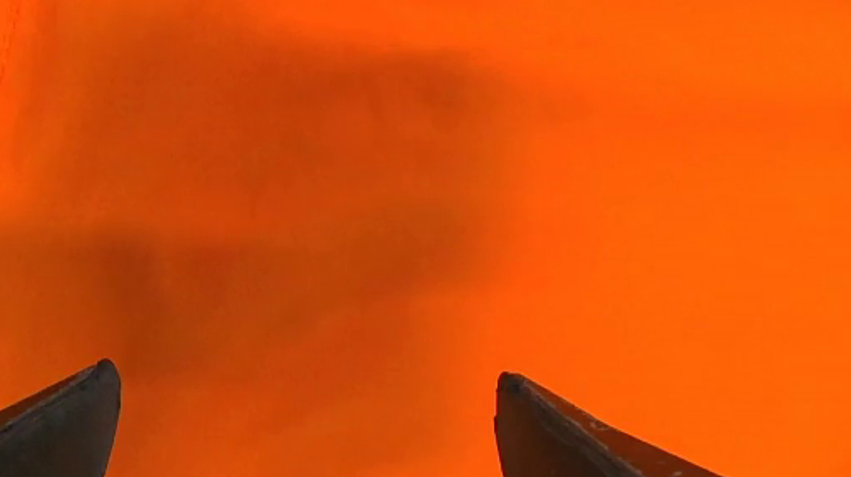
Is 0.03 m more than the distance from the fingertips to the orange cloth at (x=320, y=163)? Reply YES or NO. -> NO
